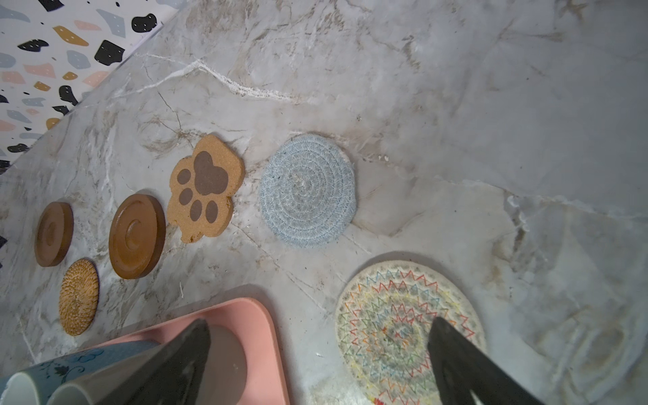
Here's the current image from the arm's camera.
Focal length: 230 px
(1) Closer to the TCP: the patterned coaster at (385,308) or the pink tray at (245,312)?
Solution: Pretty sure it's the patterned coaster.
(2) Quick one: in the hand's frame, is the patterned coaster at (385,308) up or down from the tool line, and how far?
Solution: It's 6.4 cm down in the gripper's frame.
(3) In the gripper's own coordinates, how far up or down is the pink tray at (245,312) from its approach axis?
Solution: The gripper should go 10.8 cm down.
